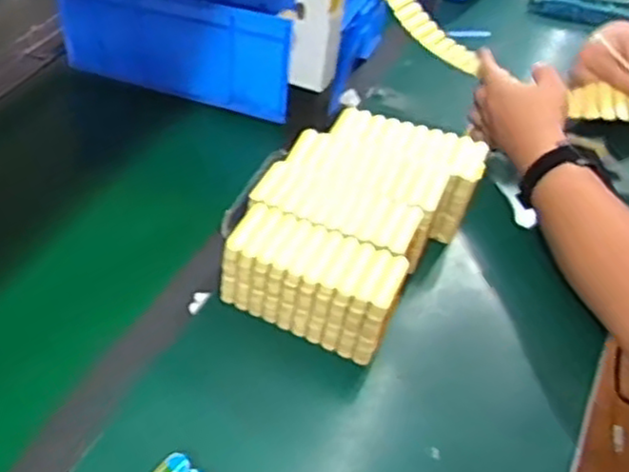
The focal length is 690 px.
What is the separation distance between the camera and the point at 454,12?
4.108ft

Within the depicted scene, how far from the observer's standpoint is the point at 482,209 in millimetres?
895

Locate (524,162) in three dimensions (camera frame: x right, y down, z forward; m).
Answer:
(0.226, -0.083, 0.854)

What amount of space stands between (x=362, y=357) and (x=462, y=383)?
0.09 metres

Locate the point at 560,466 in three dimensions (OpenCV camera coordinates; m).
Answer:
(0.197, 0.193, 0.634)

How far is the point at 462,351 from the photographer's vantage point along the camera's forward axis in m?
0.70

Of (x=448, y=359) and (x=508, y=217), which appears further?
(x=508, y=217)

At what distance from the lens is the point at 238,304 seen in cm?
69.4

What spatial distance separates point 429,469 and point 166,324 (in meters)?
0.27

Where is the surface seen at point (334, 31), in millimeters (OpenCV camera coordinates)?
(16, -219, 767)

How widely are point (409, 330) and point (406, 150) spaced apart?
191mm

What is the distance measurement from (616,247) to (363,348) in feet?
0.81

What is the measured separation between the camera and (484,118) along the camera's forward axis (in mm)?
879

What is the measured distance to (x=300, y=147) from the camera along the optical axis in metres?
0.73

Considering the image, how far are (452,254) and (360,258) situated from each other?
0.17m

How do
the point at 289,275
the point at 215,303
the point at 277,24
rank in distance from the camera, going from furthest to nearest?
the point at 277,24 → the point at 215,303 → the point at 289,275

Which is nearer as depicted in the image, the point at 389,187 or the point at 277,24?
the point at 389,187

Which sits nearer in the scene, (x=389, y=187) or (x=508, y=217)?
(x=389, y=187)

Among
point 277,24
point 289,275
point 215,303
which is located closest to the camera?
point 289,275

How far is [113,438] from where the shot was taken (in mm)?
606

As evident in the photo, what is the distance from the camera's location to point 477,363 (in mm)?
691

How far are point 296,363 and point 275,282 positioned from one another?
88 mm

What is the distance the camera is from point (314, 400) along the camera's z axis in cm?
66.4
